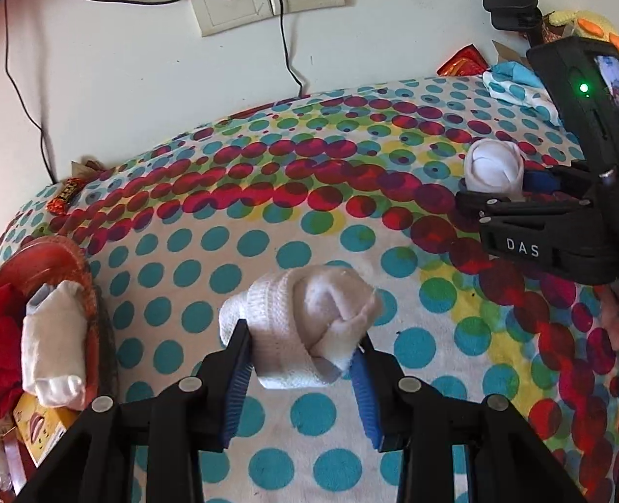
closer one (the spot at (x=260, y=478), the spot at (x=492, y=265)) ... the spot at (x=260, y=478)
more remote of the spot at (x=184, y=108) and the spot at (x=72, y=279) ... the spot at (x=184, y=108)
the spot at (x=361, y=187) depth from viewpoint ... 238 mm
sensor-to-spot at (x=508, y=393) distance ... 128 mm
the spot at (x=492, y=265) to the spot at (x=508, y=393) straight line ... 86 mm
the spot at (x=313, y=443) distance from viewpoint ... 134 mm
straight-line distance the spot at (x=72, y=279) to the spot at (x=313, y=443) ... 263 mm
